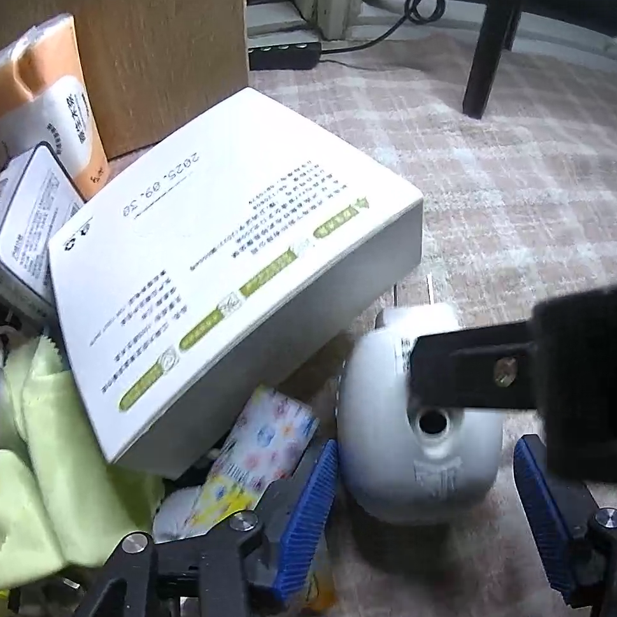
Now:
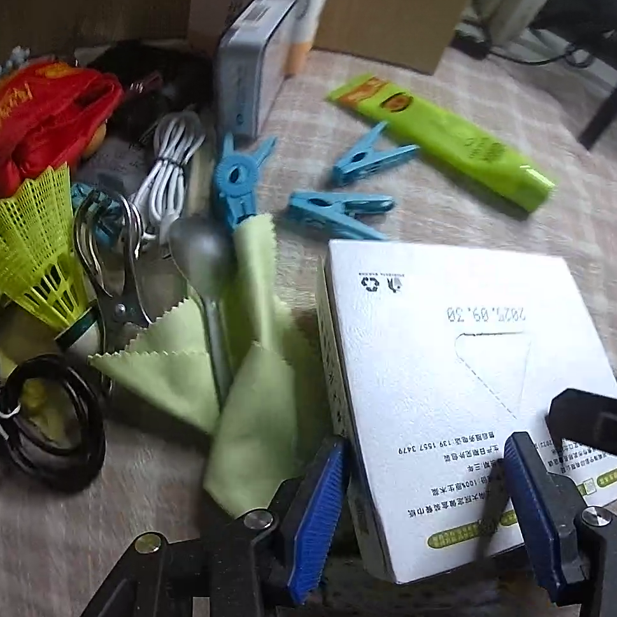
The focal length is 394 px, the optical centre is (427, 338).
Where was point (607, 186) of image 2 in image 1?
[518, 153]
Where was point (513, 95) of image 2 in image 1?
[361, 92]
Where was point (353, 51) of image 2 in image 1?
[156, 138]
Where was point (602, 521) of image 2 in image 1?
on the gripper
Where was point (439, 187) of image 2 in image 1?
hidden
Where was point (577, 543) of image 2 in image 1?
on the gripper
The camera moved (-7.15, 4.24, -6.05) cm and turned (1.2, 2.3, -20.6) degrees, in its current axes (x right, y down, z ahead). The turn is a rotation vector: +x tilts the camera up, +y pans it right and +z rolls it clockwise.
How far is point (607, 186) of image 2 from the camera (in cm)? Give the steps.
Match in image 1: (518, 153)
Lens distortion: too large to triangulate
Depth ≈ 31.5 cm
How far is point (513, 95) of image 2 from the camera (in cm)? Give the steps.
Match in image 1: (361, 92)
Lens distortion: too large to triangulate
Depth ≈ 30.8 cm
